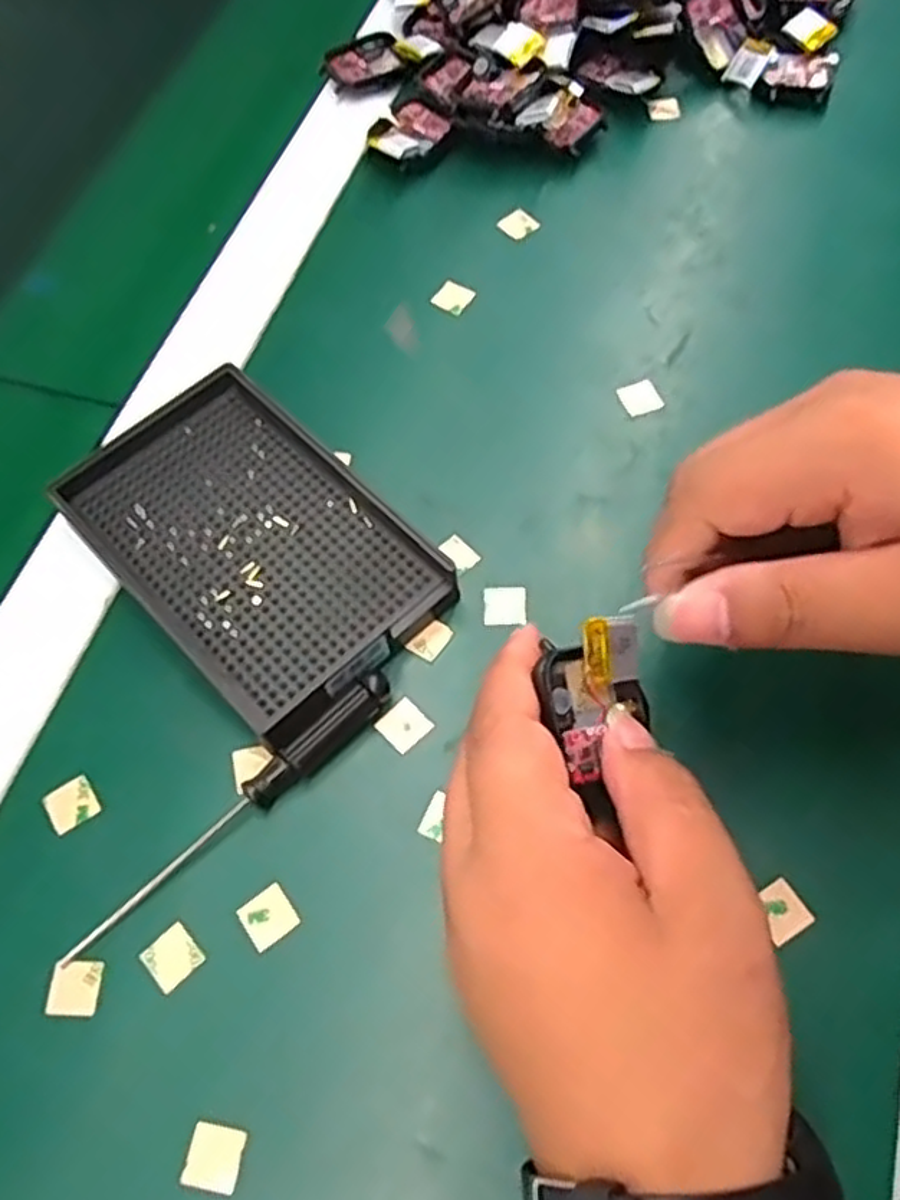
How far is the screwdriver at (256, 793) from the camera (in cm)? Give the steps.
Edge pixels: (56, 970), (388, 683)
Physical size parallel to the image plane ≈ 14.5 cm
Apparent size = √((388 − 56)² + (970 − 683)²) = 439 px
Focal length ≈ 860 px
Depth = focal length × physical size / apparent size = 860 × 14.5 / 439 = 28.4 cm
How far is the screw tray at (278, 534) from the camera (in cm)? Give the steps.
Edge pixels: (147, 417), (364, 660)
Physical size parallel to the image plane ≈ 12.3 cm
Apparent size = √((364 − 147)² + (660 − 417)²) = 326 px
Depth = focal length × physical size / apparent size = 860 × 12.3 / 326 = 32.4 cm
